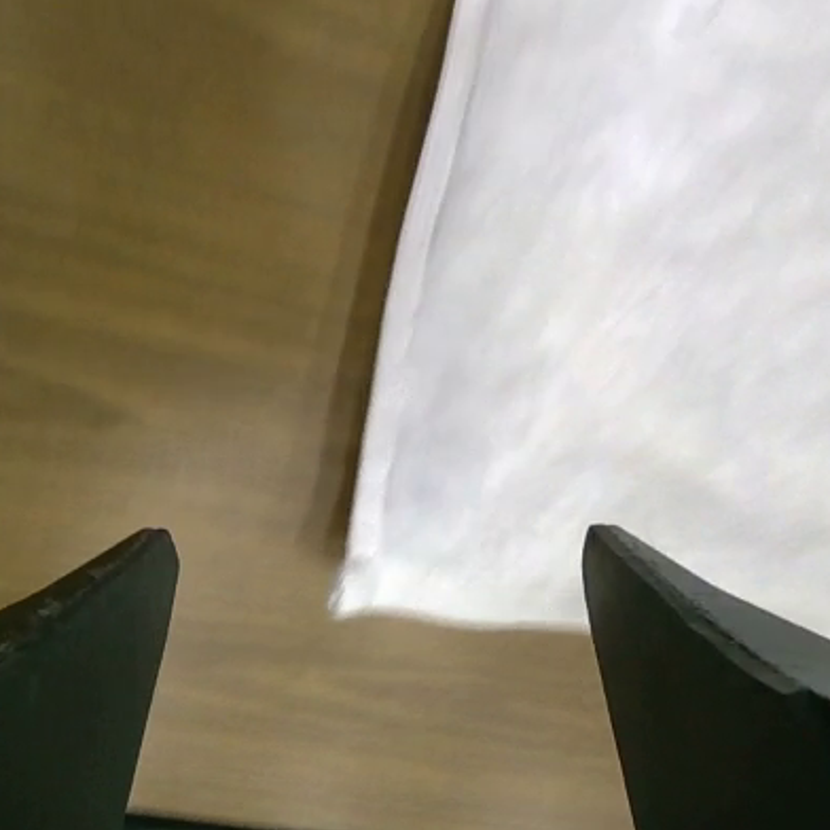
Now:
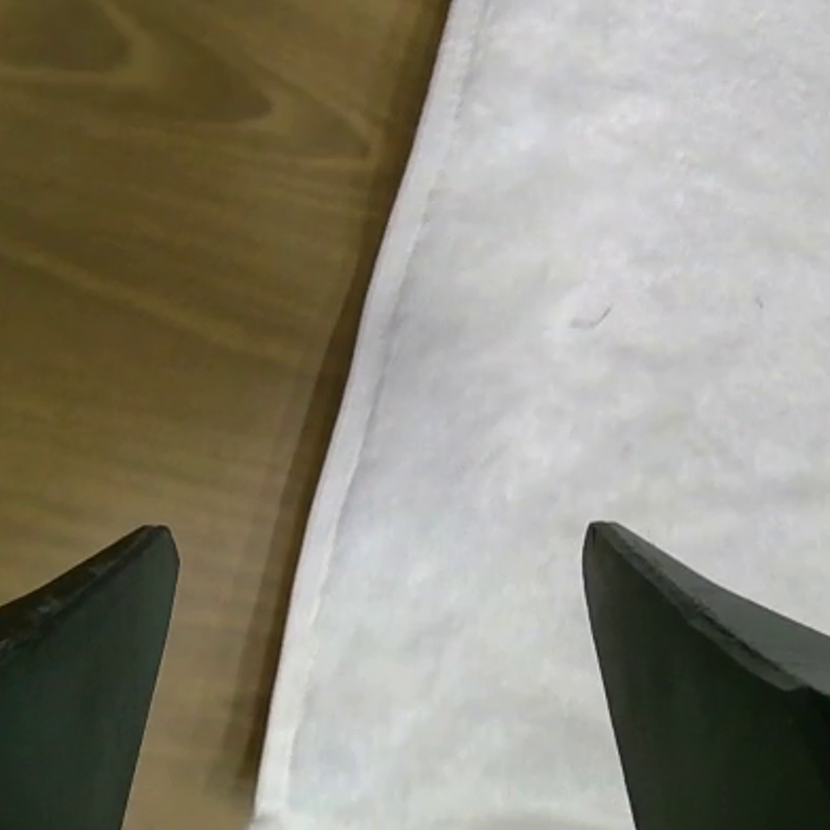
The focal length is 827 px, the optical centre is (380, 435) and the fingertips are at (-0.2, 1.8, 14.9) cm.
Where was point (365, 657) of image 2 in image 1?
[455, 398]
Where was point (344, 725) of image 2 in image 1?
[436, 467]
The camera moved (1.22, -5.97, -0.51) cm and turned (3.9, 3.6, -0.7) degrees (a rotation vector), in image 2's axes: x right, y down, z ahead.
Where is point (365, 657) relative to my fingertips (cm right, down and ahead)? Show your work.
Match in image 1: (455, 398)
Lens distortion: small
Corrected for the turn = (455, 398) rotated by (-3.9, -3.6, 0.7) degrees = (403, 455)
Shift in y = 455 - 657 = -202 px
Pixels from centre = 455 - 435 = 20 px
Depth = (focal length × move down - pixels from centre × move ahead) / shift = (827 × (-5.97) - 20 × (-0.51)) / (-202) = (-4937.19 - (-10.2)) / (-202) = -4926.99 / (-202) = 24.4 cm
Right of the camera = (x - centre x) × depth / focal length = (365 - 380) × 24.4 / 827 = -0.4 cm
Down from the camera = (y - centre y) × depth / focal length = (657 - 435) × 24.4 / 827 = 6.5 cm
From the fingertips = (right, down, depth) - fingertips = (-0.4, 6.5, 24.4) - (-0.2, 1.8, 14.9) = (-0.2, 4.7, 9.5) cm
Between the fingers? no
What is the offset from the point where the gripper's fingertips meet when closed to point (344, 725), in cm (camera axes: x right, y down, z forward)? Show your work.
Match in image 1: (436, 467)
Lens distortion: small
Corrected for the turn = (436, 467) rotated by (-3.9, -3.6, 0.7) degrees = (383, 524)
Shift in y = 524 - 725 = -201 px
Pixels from centre = 524 - 435 = 89 px
Depth = (focal length × move down - pixels from centre × move ahead) / shift = (827 × (-5.97) - 89 × (-0.51)) / (-201) = (-4937.19 - (-45.39)) / (-201) = -4891.8 / (-201) = 24.3 cm
Right of the camera = (x - centre x) × depth / focal length = (344 - 380) × 24.3 / 827 = -1.1 cm
Down from the camera = (y - centre y) × depth / focal length = (725 - 435) × 24.3 / 827 = 8.5 cm
From the fingertips = (right, down, depth) - fingertips = (-1.1, 8.5, 24.3) - (-0.2, 1.8, 14.9) = (-0.9, 6.7, 9.4) cm
Between the fingers? no
